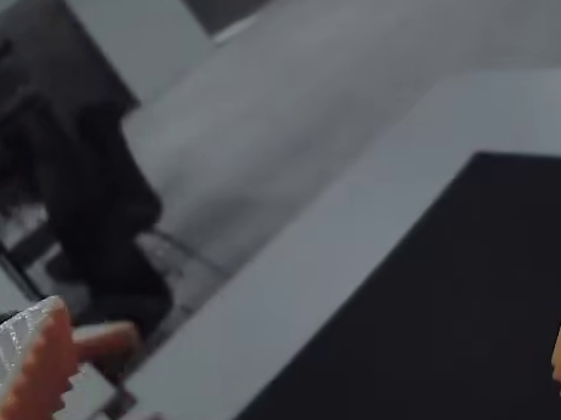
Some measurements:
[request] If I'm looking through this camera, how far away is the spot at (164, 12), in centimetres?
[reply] 502
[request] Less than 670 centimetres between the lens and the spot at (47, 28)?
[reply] yes
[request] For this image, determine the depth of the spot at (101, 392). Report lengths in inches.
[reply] 35
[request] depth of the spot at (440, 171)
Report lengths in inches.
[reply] 37
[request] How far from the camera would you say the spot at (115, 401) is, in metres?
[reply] 0.86
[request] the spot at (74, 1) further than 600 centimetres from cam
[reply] no
